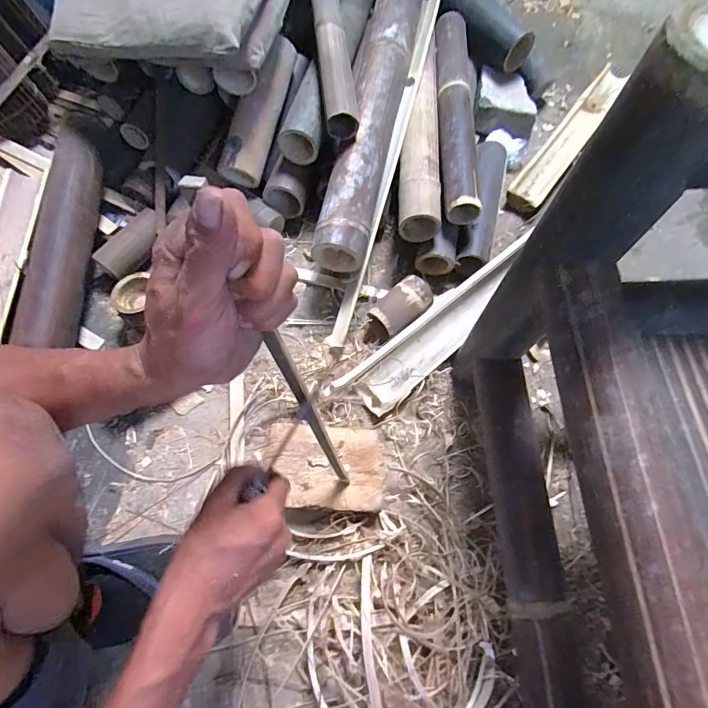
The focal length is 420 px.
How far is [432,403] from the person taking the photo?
0.65 metres

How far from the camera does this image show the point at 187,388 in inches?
10.63

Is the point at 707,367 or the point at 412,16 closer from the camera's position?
the point at 707,367

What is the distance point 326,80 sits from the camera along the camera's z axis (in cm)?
67.9

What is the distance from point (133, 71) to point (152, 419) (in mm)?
591

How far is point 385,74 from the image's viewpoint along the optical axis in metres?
0.69

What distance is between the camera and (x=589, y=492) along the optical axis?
314 mm

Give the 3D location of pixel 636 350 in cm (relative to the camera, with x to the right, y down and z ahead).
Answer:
(22.0, -0.3, 32.5)

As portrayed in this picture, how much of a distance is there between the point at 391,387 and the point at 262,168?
43.8cm

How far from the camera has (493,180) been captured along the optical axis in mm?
798

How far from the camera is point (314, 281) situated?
0.73 metres

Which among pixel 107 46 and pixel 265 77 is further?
pixel 265 77

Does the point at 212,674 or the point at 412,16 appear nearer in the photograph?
the point at 212,674

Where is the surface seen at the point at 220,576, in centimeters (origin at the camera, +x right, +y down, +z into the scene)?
(-9.9, 16.5, 31.1)

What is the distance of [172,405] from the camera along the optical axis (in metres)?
0.64

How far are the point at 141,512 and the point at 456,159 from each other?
72.0 centimetres

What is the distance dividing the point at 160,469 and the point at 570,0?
1.38 meters

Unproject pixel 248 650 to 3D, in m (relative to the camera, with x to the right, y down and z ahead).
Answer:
(-0.134, 0.377, 0.531)

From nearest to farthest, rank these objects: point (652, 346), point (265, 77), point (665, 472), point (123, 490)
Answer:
point (665, 472), point (652, 346), point (123, 490), point (265, 77)

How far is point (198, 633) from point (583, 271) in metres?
0.40

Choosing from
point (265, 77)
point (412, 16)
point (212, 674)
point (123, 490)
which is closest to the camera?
point (212, 674)

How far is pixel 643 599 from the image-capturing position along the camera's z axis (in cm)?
27.1

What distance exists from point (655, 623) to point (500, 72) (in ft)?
3.08
